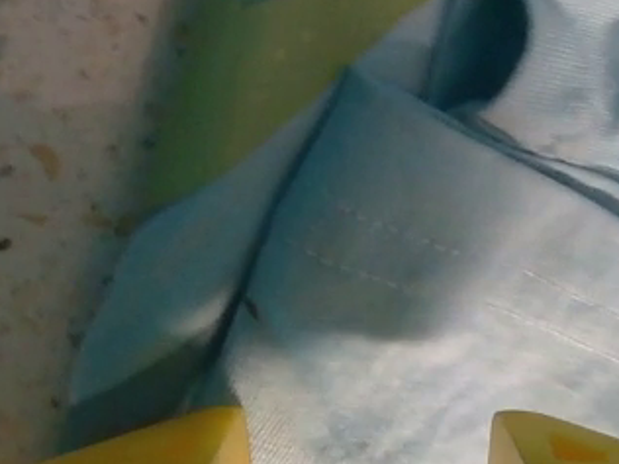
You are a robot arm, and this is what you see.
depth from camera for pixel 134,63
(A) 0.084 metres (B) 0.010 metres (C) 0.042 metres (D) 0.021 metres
(A)

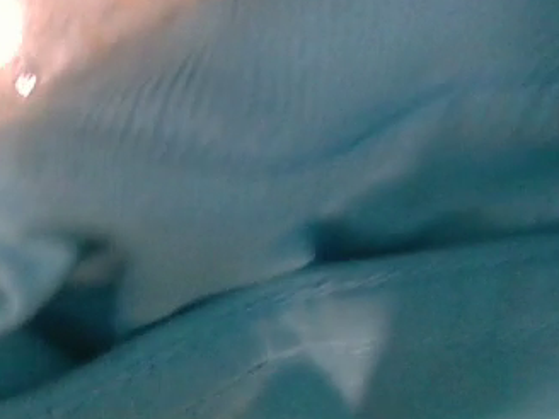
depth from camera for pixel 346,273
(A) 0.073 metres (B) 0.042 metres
(A)

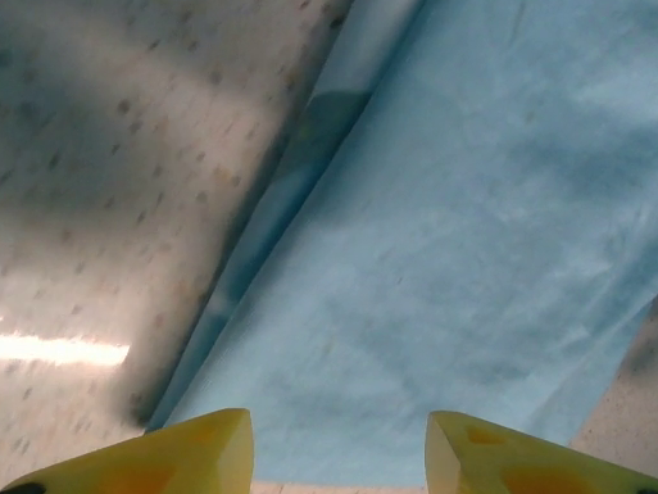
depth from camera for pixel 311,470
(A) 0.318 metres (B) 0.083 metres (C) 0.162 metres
(C)

